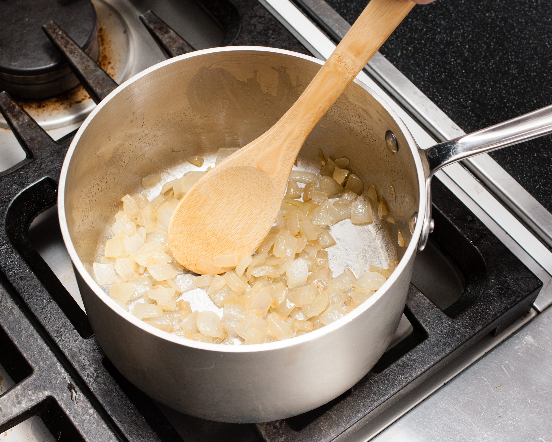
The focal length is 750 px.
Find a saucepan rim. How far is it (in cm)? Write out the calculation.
Pixel: (250, 347)
Edge pixels: (57, 206), (419, 228)
Apparent size = √((419 - 57)² + (228 - 206)²) = 363 px
Physical size ≈ 18.5 cm
Distance from the camera = focal length · physical size / apparent size = 750 · 18.5 / 363 = 38.2 cm
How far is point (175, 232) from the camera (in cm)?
48.5
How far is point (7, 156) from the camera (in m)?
0.54
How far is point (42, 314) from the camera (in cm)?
44.5
